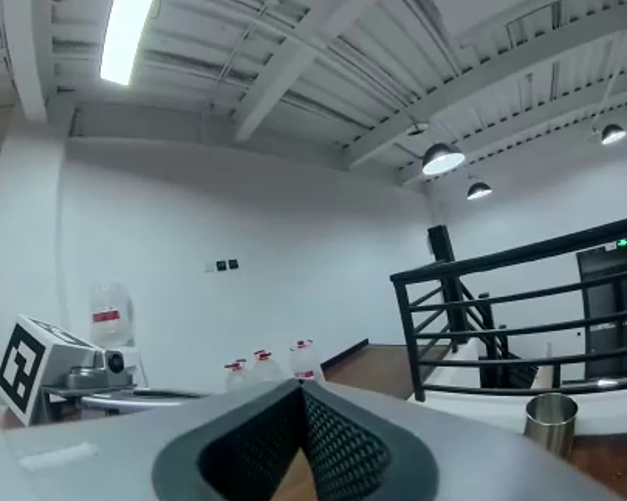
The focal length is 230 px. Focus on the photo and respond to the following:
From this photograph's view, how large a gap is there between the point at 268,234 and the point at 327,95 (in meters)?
1.717

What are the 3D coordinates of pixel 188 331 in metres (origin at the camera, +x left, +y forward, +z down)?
(1.050, 1.743, 0.676)

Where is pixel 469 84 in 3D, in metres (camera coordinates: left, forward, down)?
(-1.833, 2.153, -1.966)

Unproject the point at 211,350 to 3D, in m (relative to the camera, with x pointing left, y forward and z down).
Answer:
(0.891, 1.831, 0.868)

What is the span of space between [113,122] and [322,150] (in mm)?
2633

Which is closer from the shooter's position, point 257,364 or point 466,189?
point 257,364

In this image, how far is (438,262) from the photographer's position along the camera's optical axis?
2.010 m

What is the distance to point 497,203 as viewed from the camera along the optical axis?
479.2 cm

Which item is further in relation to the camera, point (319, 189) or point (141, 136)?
point (319, 189)

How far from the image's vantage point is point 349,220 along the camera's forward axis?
133.75 inches

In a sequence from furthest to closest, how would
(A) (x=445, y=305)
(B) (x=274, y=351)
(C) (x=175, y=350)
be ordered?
(B) (x=274, y=351)
(C) (x=175, y=350)
(A) (x=445, y=305)

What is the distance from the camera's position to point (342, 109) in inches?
106.30

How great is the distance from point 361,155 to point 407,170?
1919 millimetres

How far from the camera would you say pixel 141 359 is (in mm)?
1447

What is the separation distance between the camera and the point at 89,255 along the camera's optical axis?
1.351 metres

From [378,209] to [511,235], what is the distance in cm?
359.5

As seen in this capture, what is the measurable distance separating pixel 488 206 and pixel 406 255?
9.217ft

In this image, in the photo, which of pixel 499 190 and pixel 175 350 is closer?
pixel 175 350

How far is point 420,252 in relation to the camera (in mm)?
4829

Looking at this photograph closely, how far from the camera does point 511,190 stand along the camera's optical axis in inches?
177.99

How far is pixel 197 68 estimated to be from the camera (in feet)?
5.287

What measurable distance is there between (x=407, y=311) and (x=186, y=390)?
184.1cm

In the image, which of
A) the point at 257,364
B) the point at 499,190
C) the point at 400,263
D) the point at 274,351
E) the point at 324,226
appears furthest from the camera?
the point at 499,190
